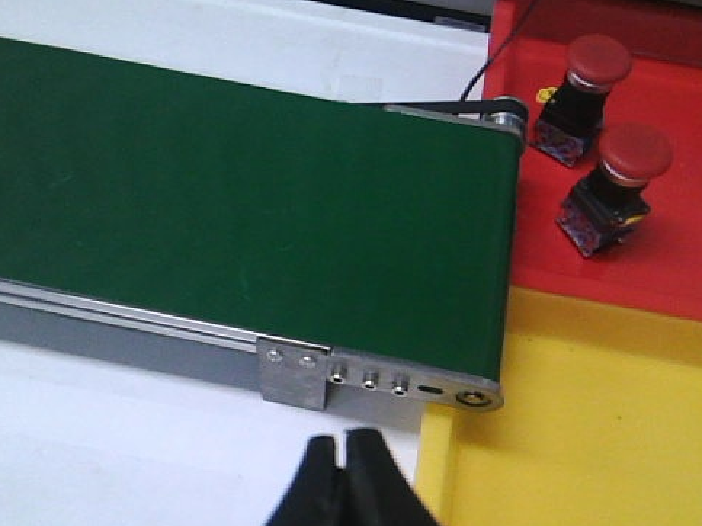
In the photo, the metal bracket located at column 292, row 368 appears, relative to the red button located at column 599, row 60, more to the left.
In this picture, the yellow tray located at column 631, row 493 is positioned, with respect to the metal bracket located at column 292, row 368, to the right.
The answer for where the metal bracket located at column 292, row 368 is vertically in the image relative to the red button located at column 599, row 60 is down.
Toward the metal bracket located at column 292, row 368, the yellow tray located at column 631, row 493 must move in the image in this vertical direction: up.
